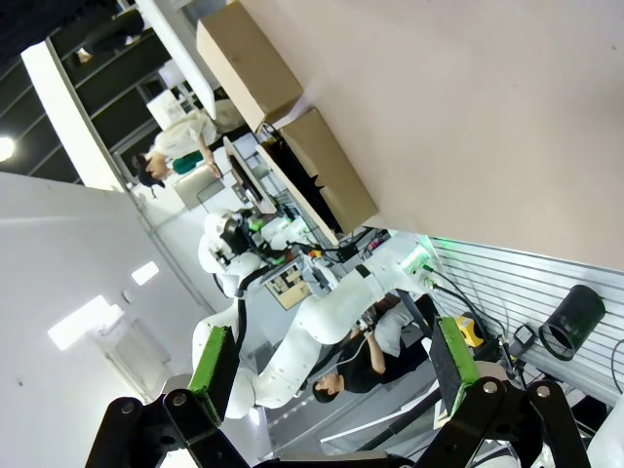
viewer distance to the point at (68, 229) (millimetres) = 2990
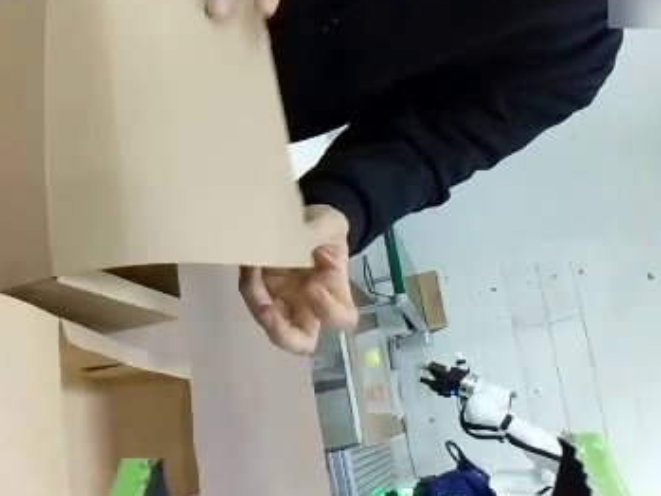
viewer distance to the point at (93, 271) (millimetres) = 420
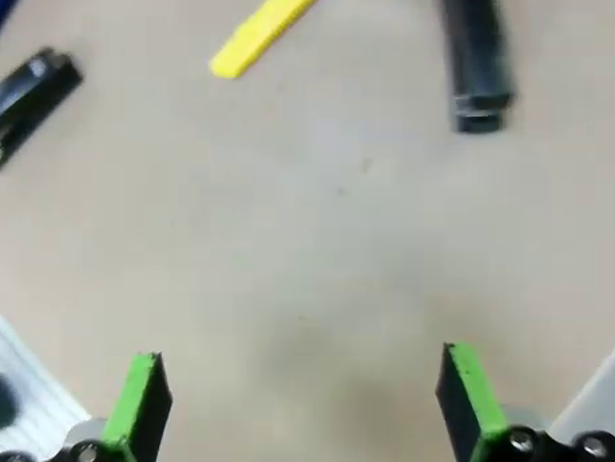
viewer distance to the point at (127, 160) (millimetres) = 344
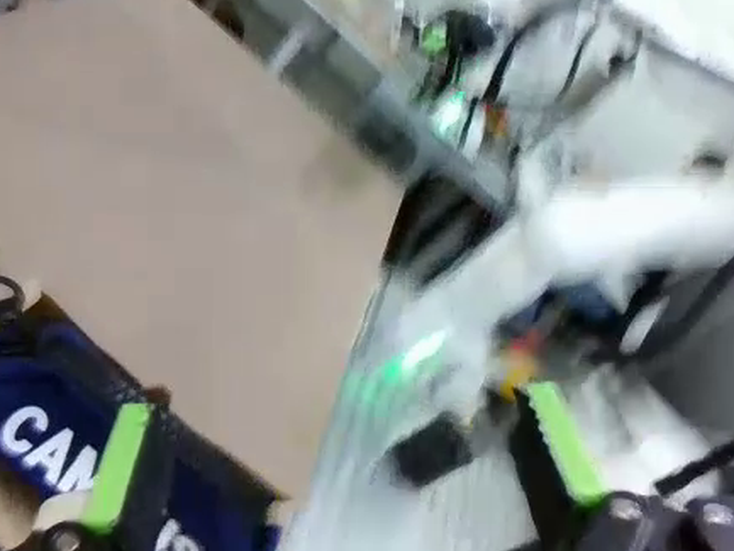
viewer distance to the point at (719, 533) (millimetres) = 83
